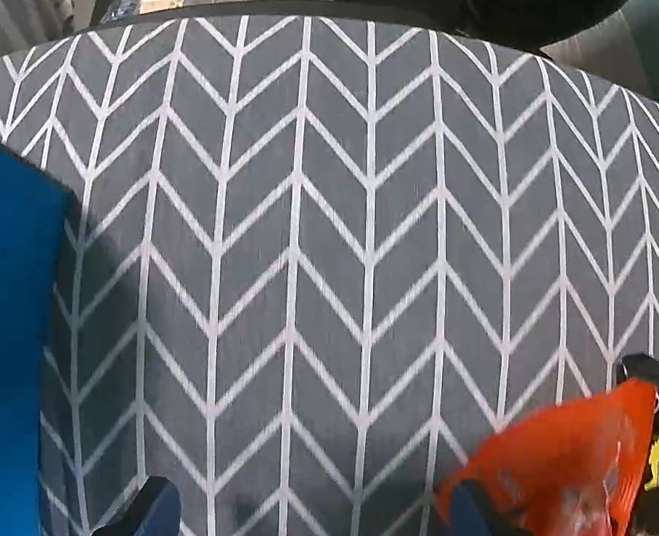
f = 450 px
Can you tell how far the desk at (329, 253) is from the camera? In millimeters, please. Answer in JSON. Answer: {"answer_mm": 120}
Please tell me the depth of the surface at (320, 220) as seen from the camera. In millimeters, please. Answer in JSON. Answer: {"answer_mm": 121}
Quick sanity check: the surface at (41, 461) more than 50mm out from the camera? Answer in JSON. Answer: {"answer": true}
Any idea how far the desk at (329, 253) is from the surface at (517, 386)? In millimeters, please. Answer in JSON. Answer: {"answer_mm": 64}
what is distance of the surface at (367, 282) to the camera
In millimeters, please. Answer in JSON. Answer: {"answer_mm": 118}
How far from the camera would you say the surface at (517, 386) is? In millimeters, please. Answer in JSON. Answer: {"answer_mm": 114}
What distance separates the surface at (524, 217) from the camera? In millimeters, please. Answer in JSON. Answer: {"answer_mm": 123}
